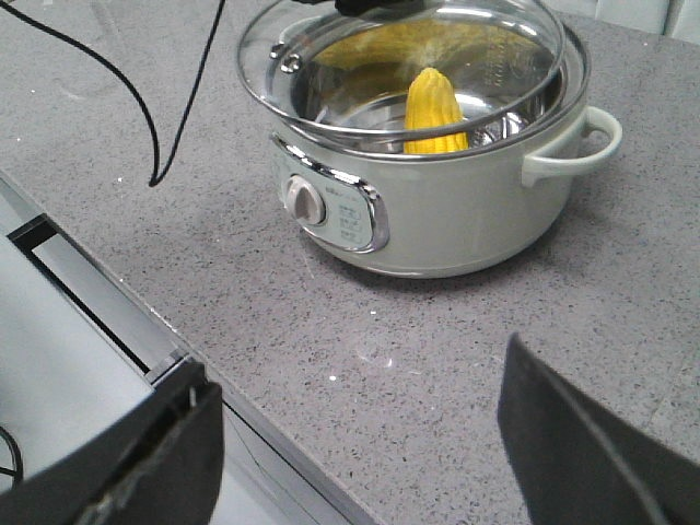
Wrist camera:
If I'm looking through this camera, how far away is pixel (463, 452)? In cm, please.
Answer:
34.1 cm
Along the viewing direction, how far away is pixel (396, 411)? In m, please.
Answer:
0.364 m
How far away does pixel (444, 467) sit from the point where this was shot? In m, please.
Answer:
0.336 m
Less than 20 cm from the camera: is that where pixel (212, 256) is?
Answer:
no
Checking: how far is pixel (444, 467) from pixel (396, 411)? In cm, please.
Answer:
4.7 cm
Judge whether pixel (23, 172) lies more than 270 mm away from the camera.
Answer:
yes
